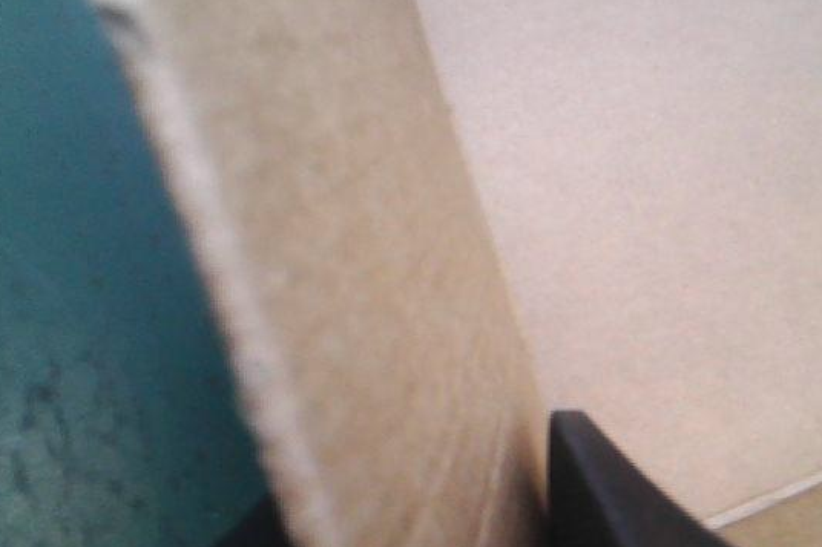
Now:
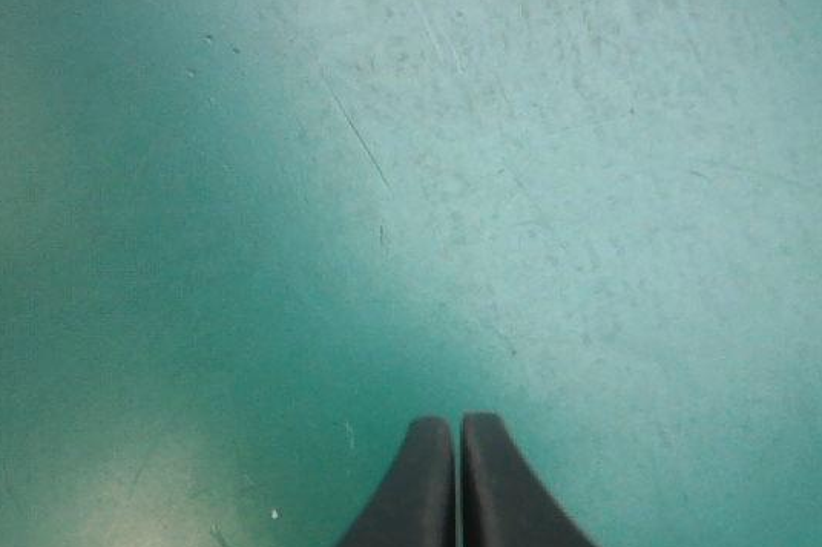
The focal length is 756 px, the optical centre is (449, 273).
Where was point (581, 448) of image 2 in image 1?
out of view
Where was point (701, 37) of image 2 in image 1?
out of view
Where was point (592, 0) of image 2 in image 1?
out of view
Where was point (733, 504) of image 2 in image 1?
out of view
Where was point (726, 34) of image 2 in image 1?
out of view
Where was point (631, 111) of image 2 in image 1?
out of view
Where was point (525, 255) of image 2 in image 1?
out of view
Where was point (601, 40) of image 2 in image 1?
out of view
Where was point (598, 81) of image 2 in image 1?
out of view
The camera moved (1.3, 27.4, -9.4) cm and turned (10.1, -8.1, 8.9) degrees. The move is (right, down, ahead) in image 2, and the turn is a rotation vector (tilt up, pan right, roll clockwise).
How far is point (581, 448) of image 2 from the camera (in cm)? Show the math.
Match in image 1: out of view, so can't triangulate
Depth by eye ≈ 25.6 cm
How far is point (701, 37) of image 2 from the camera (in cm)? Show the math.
Match in image 1: out of view, so can't triangulate
Depth by eye ≈ 26.5 cm
